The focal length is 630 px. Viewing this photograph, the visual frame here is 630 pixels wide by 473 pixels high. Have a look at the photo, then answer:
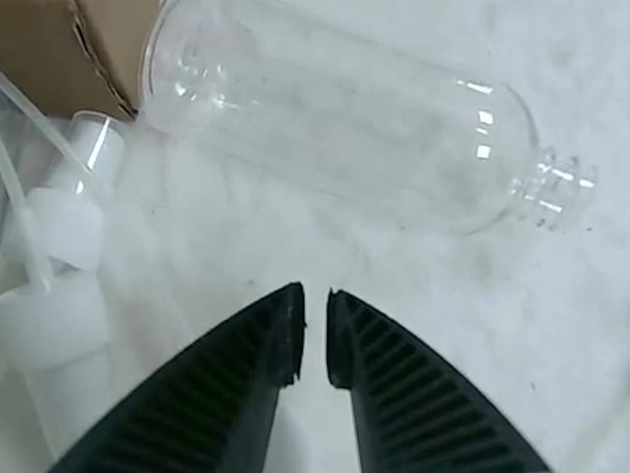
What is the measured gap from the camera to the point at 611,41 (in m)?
0.197

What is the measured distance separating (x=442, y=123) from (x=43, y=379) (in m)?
0.127

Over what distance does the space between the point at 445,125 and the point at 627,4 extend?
7.9 cm

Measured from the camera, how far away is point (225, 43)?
193 millimetres

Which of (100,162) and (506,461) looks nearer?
(506,461)

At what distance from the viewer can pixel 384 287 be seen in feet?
0.559

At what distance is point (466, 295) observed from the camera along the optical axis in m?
0.170

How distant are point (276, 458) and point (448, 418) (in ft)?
0.233

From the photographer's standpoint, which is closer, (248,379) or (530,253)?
(248,379)

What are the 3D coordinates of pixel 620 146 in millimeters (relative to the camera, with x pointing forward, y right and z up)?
(185, 92, 27)

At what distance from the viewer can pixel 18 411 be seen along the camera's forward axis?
0.159 meters

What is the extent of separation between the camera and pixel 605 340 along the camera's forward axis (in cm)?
16.7

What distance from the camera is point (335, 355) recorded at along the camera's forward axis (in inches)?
4.93

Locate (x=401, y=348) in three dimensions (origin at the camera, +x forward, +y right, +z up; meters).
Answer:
(0.116, 0.016, -0.021)

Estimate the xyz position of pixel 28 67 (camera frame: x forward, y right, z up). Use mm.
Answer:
(167, -74, 44)

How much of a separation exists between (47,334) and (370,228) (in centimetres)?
8.6

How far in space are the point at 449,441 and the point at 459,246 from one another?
3.50 inches

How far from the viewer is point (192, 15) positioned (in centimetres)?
19.5

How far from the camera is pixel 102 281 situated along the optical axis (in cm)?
17.0

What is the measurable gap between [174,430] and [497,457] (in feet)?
0.155
